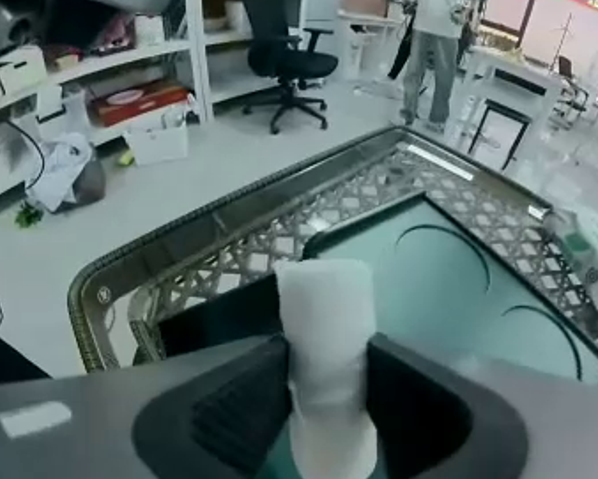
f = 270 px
[request] Is point (229, 170) more in the foreground than the box at (482, 283)? (yes/no)
[reply] no
[request] Point (390, 117) — depth? Reply in plain English.
[reply] 2.10m.
[request] Camera distance of point (92, 244)? Reply in plain English.
[reply] Its depth is about 1.07m.
